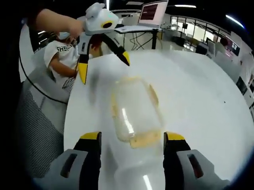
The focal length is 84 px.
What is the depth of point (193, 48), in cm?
298.4
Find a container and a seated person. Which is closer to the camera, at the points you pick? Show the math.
Container: at (135, 112), depth ≈ 19.5 cm
Seated person: at (63, 59), depth ≈ 49.3 cm
Compare the depths: 19.5 < 49.3
Answer: container
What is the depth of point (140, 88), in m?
0.244
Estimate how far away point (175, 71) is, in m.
0.310
